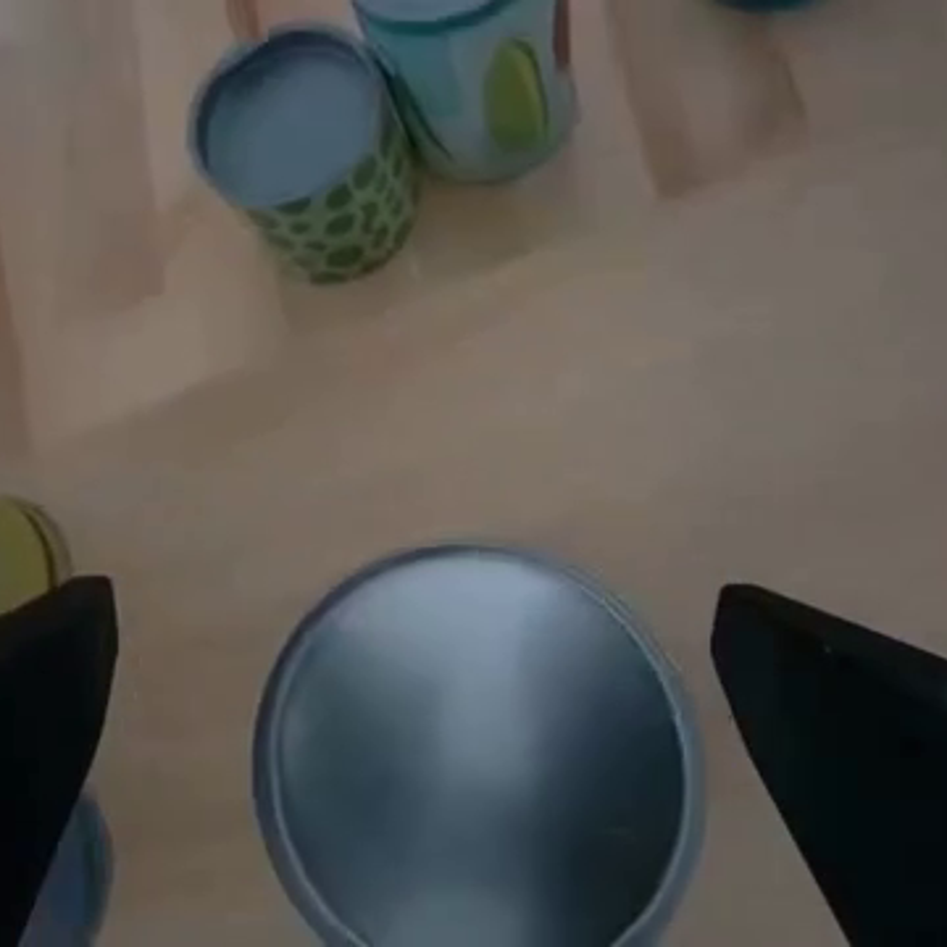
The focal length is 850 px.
Input: distance from fingertips to the can at [472, 53]? Answer in inches. Return JSON.
Output: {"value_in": 7.1}
